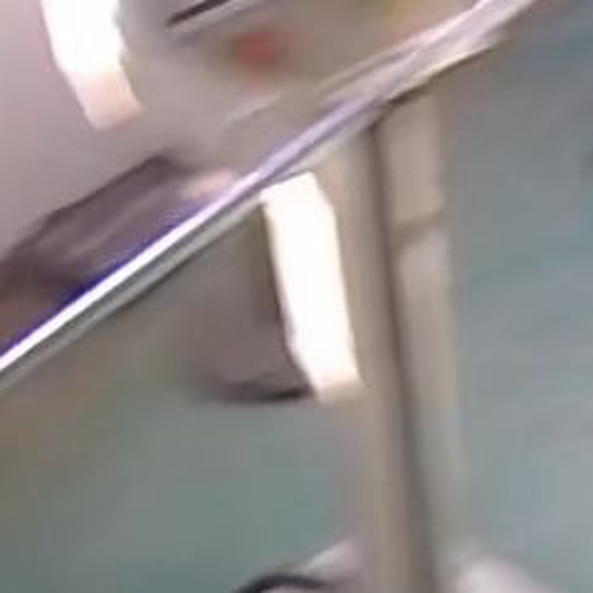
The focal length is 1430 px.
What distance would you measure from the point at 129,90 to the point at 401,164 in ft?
1.184

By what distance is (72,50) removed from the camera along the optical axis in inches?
59.77

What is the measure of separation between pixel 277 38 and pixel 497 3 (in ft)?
0.826

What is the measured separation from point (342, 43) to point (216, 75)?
17.6 centimetres

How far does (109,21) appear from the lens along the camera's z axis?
1495mm

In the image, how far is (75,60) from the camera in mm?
1521

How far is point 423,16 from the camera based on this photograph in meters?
1.624

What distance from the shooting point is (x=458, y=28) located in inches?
53.62

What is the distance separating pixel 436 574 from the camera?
1.575 metres

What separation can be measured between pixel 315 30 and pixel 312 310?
1.183 feet

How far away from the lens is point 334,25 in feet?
5.147

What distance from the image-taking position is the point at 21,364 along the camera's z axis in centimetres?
99.7

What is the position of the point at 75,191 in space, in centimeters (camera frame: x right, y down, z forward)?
(-44.4, -21.1, 285.7)

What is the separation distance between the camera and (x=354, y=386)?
1722mm

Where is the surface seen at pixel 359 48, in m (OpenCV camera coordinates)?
(0.069, -0.273, 1.586)

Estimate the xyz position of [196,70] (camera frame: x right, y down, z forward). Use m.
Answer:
(-0.103, -0.231, 1.468)
